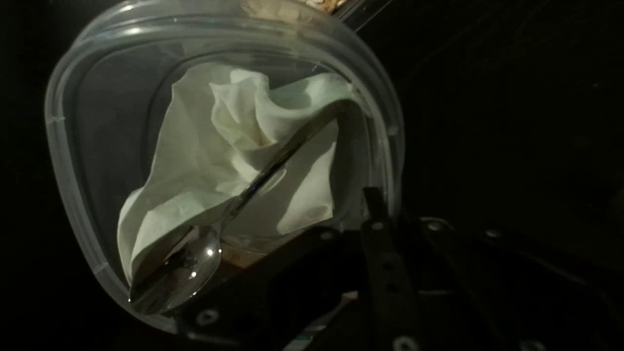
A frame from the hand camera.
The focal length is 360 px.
Distance of the point at (424,216) from the lens?
That's 0.353 meters.

Kindly provide the distance between the point at (377,283) and the point at (511,55).
It comes to 0.269 meters.

camera to the point at (445,63) longer than camera to the point at (21,108)?
no

What's nearer the camera in this picture, the point at (377,283) or the point at (591,70)?
That would be the point at (377,283).

Based on this photo, what's the distance between the point at (21,108) and the point at (591,70)?
roughly 0.552 meters

Give the depth of the point at (16,38) relative to the camera.
Maybe 0.367 meters.

Could you estimate how far the point at (511,55) is from the camera?
The camera is 0.284 meters from the point at (511,55).

What is the distance between the point at (16,38) and the point at (445,63), measured point to point?
Somewhere around 0.423 meters.

